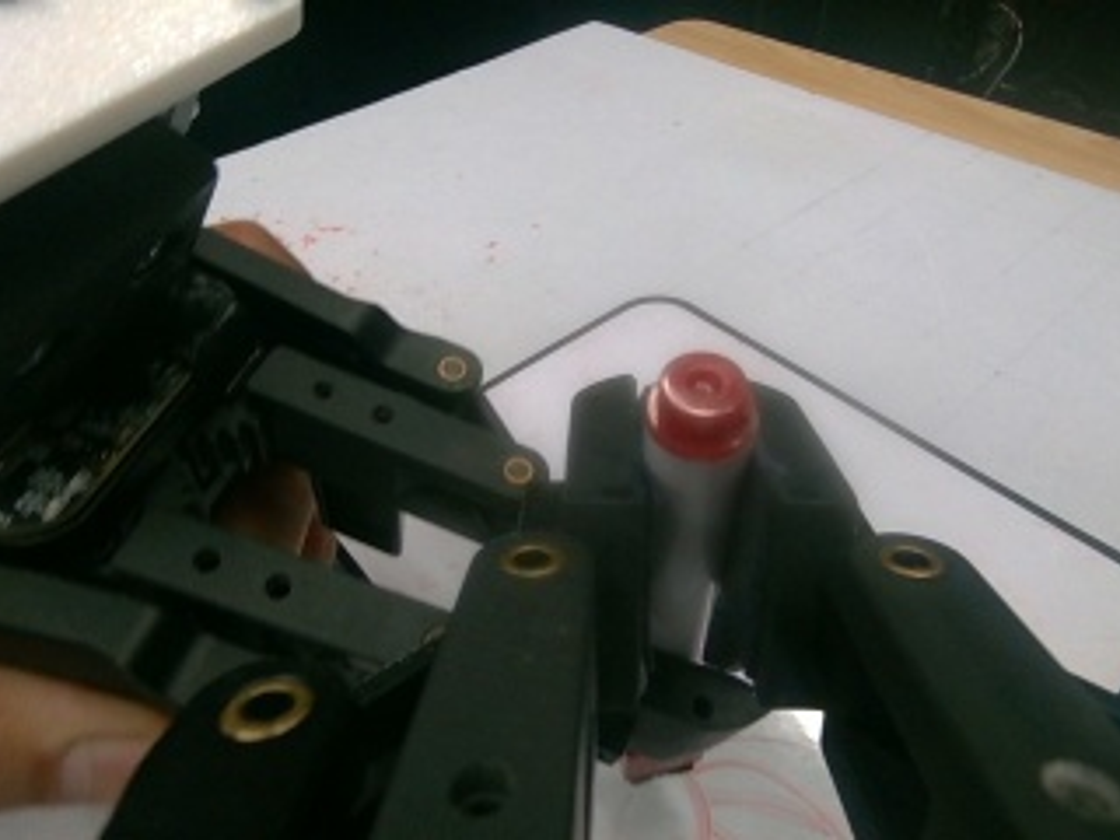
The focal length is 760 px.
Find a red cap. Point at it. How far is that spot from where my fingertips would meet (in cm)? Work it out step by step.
Where the fingertips would meet: at (674, 463), depth ≈ 11.2 cm
Red cap: at (701, 400), depth ≈ 10.1 cm
Ahead = object depth − fingertip depth = 10.1 − 11.2 = -1.1 cm
Right of the fingertips ≈ 0.3 cm
Down from the fingertips ≈ -0.9 cm
Total distance = √(ahead² + right² + down²) = √((-1.1)² + 0.3² + (-0.9)²) = 1.5 cm
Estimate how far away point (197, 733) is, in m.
0.06
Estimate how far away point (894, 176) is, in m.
0.37
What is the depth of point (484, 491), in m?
0.10
